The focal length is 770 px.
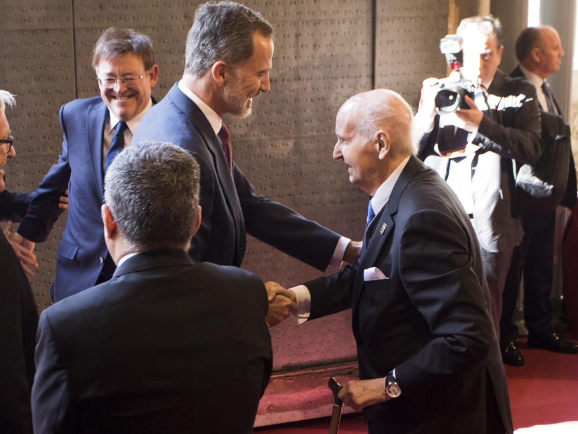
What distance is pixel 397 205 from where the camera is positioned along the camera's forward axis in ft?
7.68

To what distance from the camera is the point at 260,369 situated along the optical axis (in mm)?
1767

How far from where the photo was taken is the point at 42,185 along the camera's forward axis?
354 cm

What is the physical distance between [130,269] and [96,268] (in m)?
1.69

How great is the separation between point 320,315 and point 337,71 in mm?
1995

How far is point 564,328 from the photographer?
5.60 meters

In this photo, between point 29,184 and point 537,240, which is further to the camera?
point 537,240

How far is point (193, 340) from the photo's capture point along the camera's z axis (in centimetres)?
163

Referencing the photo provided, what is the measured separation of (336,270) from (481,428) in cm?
222

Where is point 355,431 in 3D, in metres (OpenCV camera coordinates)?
(0.35, 1.13, 4.09)

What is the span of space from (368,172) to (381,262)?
0.97 feet

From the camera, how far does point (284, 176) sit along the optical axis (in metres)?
4.35

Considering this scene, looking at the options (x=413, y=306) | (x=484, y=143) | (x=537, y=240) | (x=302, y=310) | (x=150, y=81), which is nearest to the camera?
(x=413, y=306)

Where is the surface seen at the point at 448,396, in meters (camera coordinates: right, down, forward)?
(0.48, 0.54, 2.33)

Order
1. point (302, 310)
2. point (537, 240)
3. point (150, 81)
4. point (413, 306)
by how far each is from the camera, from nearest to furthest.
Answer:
point (413, 306) < point (302, 310) < point (150, 81) < point (537, 240)

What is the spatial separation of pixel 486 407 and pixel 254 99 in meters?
2.32

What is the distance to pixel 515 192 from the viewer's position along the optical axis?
4591mm

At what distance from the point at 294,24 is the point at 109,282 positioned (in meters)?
2.90

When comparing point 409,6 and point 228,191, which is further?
point 409,6

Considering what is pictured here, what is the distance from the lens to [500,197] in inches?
177

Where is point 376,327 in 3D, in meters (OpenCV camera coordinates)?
(0.27, 0.34, 2.37)

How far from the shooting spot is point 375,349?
2397mm

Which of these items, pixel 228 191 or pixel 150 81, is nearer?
pixel 228 191
